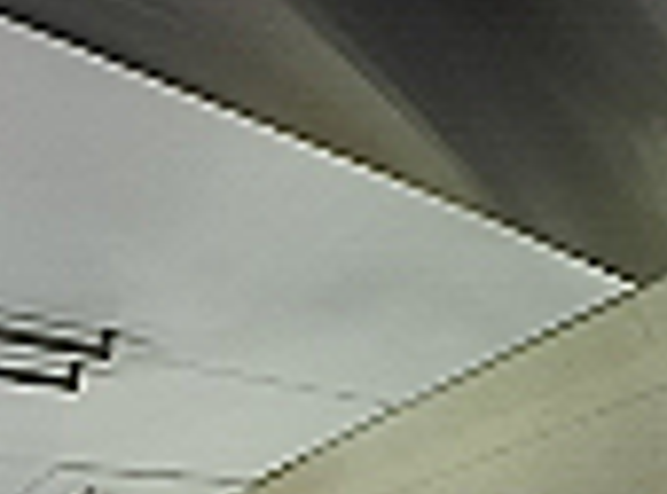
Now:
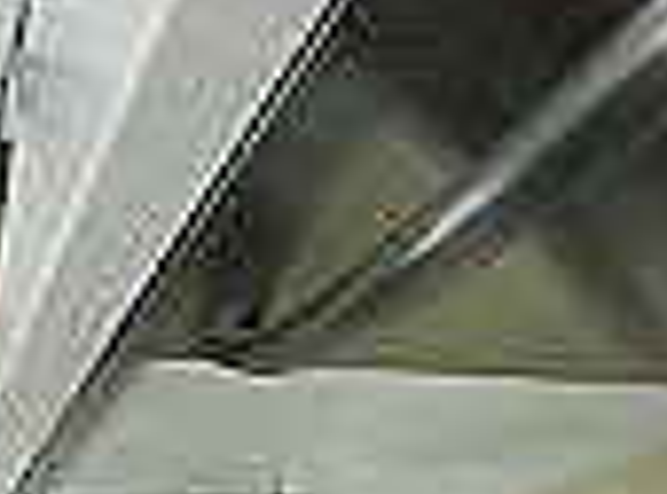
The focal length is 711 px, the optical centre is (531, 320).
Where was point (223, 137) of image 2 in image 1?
out of view
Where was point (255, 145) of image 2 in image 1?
out of view
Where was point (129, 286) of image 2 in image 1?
out of view
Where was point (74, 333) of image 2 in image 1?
out of view
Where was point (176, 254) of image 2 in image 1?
out of view
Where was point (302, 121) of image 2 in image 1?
out of view
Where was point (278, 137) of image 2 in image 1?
out of view
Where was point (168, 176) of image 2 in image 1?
out of view
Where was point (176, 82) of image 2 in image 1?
out of view
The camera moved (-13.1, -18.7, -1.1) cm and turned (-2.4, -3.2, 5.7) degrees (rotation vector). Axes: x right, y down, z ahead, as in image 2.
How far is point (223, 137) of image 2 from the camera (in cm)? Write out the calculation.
In image 1: out of view, so can't triangulate
Estimated depth ~ 24.4 cm
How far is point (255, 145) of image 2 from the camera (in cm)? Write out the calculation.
In image 1: out of view, so can't triangulate
Estimated depth ~ 25.4 cm
